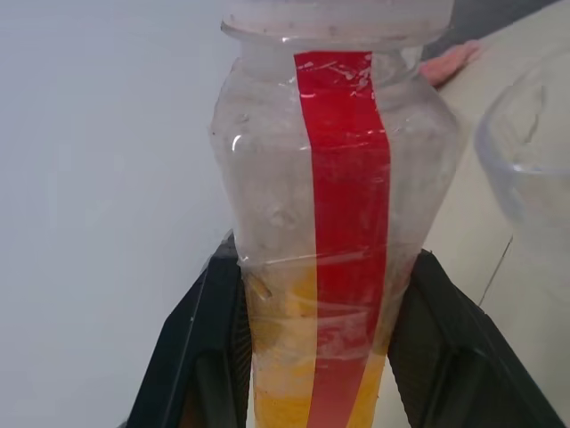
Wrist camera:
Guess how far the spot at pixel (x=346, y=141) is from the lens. 0.055 metres.
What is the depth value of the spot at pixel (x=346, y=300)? 0.066 metres.
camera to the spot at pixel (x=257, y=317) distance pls 0.072 metres.
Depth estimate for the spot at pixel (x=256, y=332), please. 0.074 metres.
